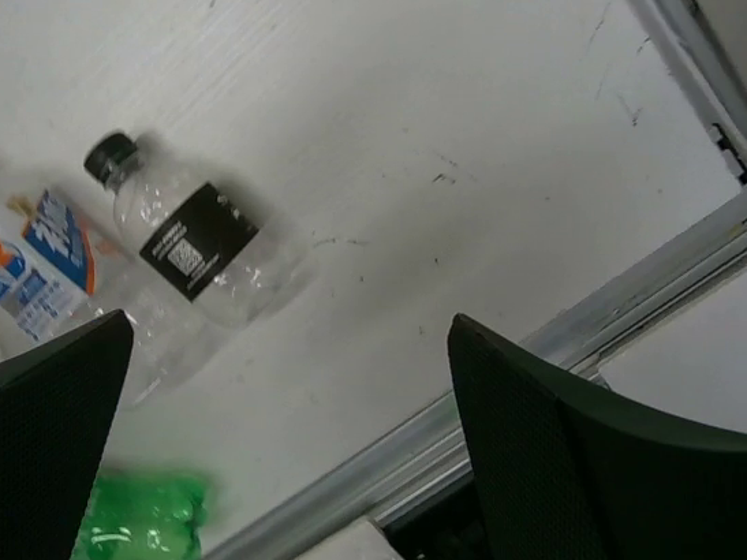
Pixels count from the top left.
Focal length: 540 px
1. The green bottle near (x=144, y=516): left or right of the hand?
Left, judging by the image.
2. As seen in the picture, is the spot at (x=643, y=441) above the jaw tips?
No.
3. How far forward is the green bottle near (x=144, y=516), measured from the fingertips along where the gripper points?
1.4cm.
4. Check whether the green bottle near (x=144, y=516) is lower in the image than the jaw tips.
Yes.
